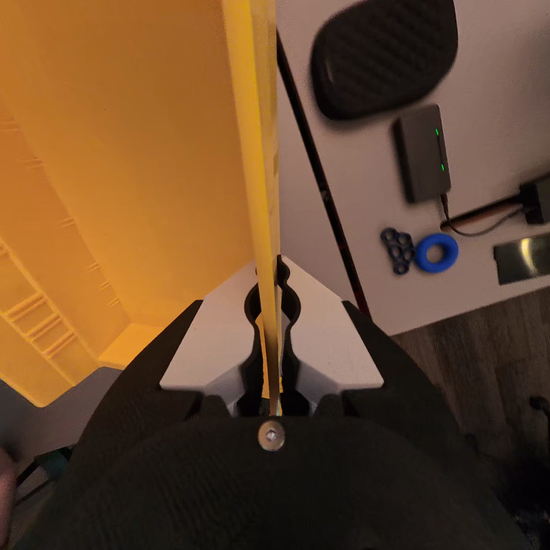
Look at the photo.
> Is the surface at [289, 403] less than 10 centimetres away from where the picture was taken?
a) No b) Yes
a)
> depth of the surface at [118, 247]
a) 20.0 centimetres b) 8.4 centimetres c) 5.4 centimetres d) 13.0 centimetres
a)
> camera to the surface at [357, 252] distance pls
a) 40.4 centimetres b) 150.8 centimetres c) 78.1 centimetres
a)
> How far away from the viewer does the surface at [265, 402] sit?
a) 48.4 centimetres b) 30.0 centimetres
b)
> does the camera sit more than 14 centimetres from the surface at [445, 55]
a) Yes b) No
a)
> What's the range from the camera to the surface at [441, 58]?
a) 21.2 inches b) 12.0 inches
b)
